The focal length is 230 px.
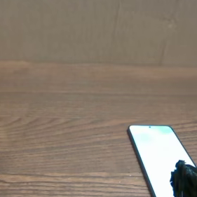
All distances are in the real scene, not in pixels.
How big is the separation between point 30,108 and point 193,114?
31.0 cm

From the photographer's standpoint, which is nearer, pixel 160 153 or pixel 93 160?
pixel 93 160

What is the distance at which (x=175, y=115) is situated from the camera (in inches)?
17.85

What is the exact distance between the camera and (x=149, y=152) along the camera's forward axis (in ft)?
1.133

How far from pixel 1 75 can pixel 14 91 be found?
80mm

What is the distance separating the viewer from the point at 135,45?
2.005 ft

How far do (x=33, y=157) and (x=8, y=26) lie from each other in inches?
14.05

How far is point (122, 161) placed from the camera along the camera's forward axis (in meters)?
0.333

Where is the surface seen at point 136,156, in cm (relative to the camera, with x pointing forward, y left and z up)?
(34.6, -5.4, -8.5)

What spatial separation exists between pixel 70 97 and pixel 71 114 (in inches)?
2.17

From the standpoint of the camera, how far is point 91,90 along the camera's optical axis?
1.612 feet

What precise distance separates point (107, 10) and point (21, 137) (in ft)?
1.222

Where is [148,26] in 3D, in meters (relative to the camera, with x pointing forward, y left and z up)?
(0.594, -0.125, 0.182)

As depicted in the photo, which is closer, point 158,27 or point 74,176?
point 74,176

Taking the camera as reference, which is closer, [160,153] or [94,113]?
[160,153]

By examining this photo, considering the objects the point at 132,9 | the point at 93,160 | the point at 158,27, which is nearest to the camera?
the point at 93,160

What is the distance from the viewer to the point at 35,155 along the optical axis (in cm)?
31.7

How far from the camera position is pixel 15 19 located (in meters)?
0.521

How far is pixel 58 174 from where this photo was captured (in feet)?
0.975

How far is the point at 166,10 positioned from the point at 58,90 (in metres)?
0.337

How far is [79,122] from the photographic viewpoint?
15.51 inches

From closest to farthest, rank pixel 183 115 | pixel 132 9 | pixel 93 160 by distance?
pixel 93 160 → pixel 183 115 → pixel 132 9

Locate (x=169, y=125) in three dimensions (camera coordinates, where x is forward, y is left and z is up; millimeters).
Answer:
(421, -122, -48)
